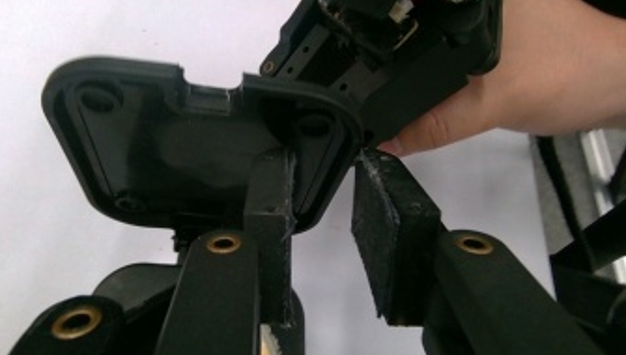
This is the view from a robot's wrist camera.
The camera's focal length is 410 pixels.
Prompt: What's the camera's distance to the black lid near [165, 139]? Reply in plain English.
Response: Looking through the camera, the black lid near [165, 139] is about 8.5 centimeters away.

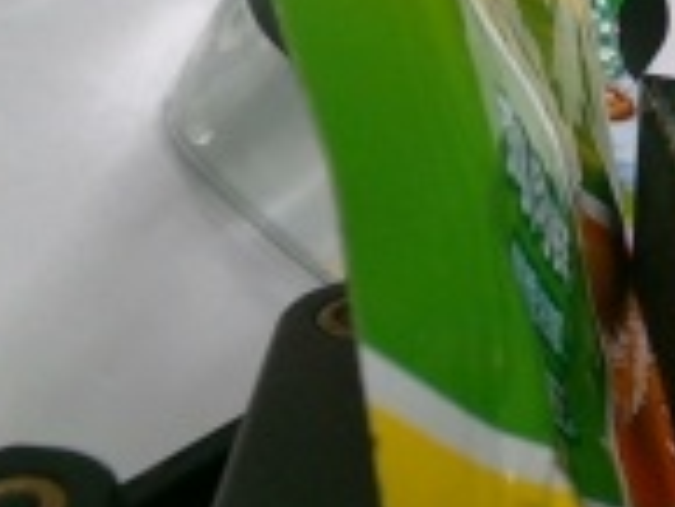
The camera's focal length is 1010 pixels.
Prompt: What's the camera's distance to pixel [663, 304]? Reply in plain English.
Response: Looking through the camera, pixel [663, 304] is about 9.1 centimeters away.

